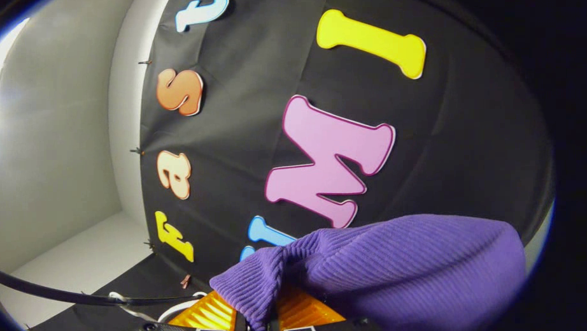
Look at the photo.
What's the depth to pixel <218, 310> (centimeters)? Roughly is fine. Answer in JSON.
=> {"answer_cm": 7}
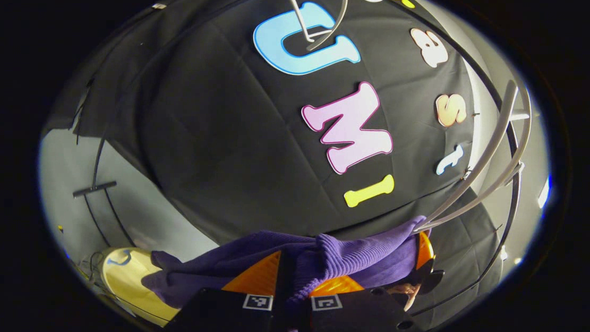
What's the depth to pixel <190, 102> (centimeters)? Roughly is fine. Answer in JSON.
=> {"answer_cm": 50}
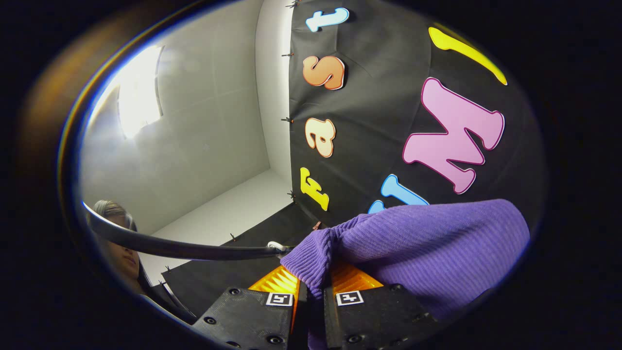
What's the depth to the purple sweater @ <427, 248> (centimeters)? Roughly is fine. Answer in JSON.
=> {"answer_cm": 7}
